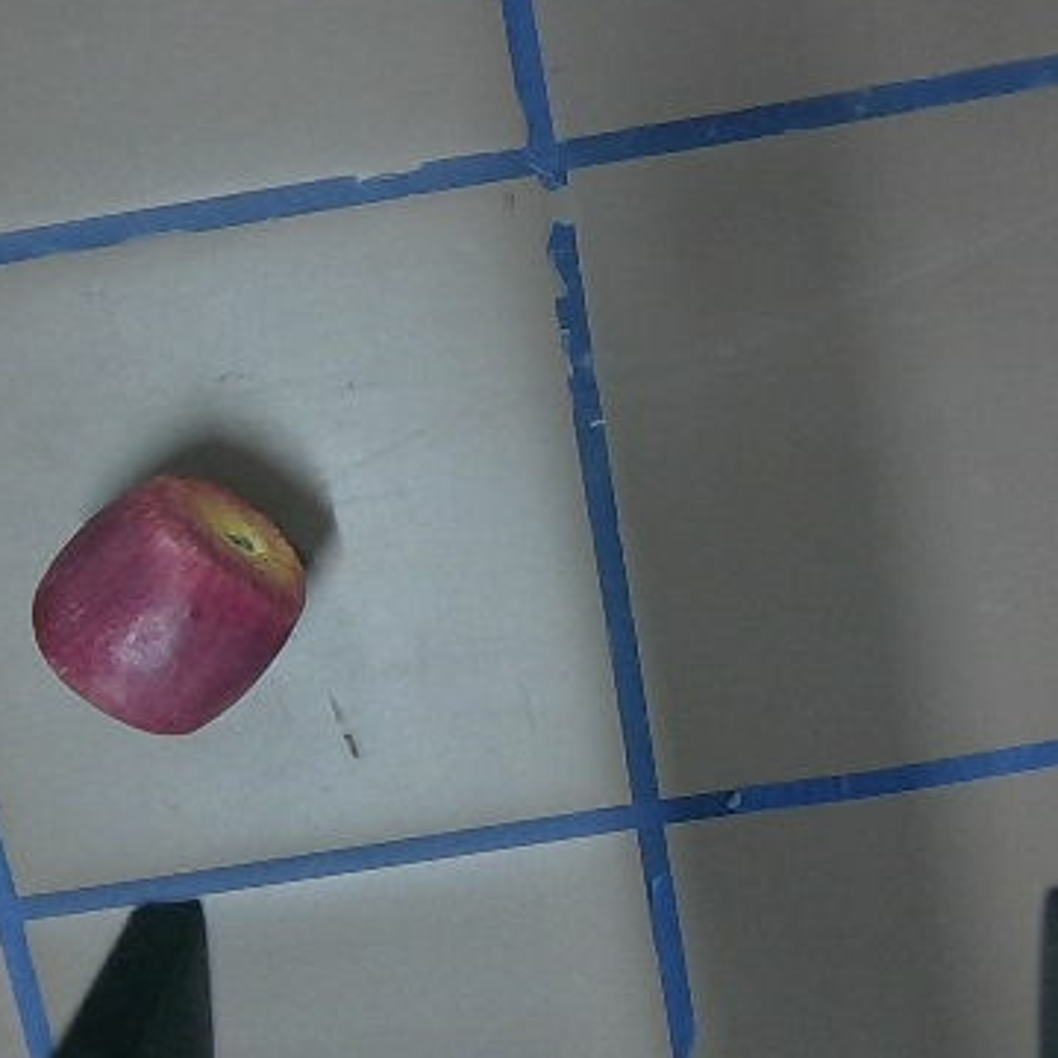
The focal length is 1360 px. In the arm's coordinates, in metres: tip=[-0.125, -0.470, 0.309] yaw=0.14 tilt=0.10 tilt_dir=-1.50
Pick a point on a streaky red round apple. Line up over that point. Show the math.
Streaky red round apple: pixel (166, 606)
Going straight down, the gripper lands at: (553, 418)
Gap right in the picture ≈ -0.123 m
Gap up in the picture ≈ -0.050 m
Picture right, in the arm's axes = (cos(yaw), sin(yaw)) = (cos(0.14), sin(0.14)) = (0.990, 0.140)
Picture up, in the arm's axes = (-sin(yaw), cos(yaw)) = (-0.140, 0.990)
Move = gap right × picture right + gap up × picture up = -0.123 × (0.990, 0.140) + (-0.050) × (-0.140, 0.990) = (-0.115, -0.067) m
New position = tip + move = (-0.125, -0.470) + (-0.115, -0.067) = (-0.240, -0.537) m
Length of the move = √((-0.115)² + (-0.067)²) = 0.133 m
Lined up to begin with (within 0.02 m)? 0.133 ≥ 0.02, so no
